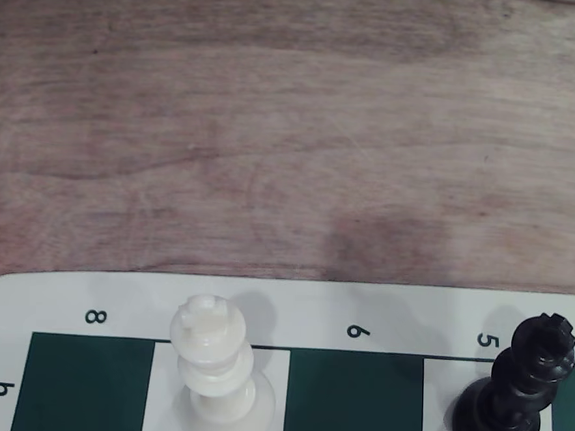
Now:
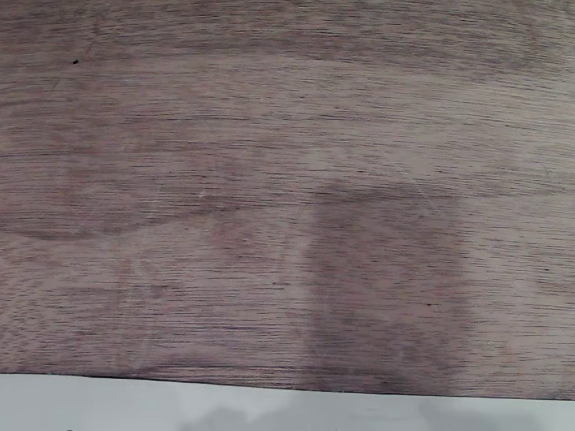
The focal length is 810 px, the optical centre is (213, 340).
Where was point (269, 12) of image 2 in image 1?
[245, 13]
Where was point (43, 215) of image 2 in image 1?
[72, 163]
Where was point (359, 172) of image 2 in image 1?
[308, 130]
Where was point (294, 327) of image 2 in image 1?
[257, 237]
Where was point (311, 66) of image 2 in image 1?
[275, 53]
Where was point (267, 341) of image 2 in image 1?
[237, 246]
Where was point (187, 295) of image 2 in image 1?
[179, 216]
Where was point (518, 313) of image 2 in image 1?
[427, 227]
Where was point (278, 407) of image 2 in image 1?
[246, 290]
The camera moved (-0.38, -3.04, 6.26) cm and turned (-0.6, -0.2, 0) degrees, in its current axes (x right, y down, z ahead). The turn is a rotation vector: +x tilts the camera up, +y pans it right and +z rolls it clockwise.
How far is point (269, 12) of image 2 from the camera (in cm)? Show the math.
In image 1: (245, 13)
Lens distortion: too large to triangulate
Depth by eye ≈ 21.8 cm
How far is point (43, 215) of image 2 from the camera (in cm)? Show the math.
In image 1: (72, 163)
Lens distortion: too large to triangulate
Depth by eye ≈ 19.5 cm
